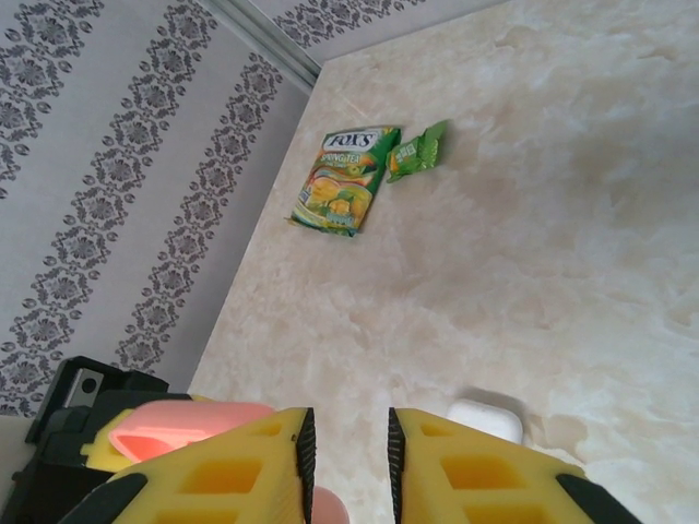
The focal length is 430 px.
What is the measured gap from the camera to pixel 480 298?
377 mm

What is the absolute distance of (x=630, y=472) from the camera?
26.3 cm

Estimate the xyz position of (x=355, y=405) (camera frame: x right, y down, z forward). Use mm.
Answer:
(6, 139, 428)

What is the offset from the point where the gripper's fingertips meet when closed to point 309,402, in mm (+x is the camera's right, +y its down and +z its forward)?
(-45, 114, 379)

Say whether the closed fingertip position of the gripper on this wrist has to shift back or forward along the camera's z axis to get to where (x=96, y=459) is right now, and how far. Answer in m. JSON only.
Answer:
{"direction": "forward", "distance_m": 0.046}

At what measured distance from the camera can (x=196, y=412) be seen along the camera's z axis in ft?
0.347

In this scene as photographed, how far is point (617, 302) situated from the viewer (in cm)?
30.2

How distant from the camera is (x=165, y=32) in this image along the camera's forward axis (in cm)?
61.5

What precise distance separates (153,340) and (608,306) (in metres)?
0.618

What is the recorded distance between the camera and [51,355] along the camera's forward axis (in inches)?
22.91

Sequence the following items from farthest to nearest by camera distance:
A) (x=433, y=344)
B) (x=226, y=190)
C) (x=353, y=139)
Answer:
1. (x=226, y=190)
2. (x=353, y=139)
3. (x=433, y=344)

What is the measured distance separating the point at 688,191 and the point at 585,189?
6.8cm

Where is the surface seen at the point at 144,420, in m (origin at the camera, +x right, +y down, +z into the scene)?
(-0.054, 0.040, 0.111)

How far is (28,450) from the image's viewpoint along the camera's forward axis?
15.9 centimetres

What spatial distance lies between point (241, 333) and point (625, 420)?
0.472 meters

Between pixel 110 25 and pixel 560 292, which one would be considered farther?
pixel 110 25

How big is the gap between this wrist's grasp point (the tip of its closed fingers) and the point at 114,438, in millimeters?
70

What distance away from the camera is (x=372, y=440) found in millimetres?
399

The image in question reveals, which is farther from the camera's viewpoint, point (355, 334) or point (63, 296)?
point (63, 296)

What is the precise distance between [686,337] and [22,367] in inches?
28.13

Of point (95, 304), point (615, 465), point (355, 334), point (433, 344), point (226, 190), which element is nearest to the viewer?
point (615, 465)

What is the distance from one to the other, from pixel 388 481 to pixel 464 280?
0.191 m

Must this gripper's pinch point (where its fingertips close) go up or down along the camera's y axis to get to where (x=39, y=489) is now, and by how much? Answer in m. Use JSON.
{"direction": "down", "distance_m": 0.041}

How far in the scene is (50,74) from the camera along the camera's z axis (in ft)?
1.760

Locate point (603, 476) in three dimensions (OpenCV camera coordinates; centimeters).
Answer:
(16.2, 13.4, 27.2)

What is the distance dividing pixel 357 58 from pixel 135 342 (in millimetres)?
554
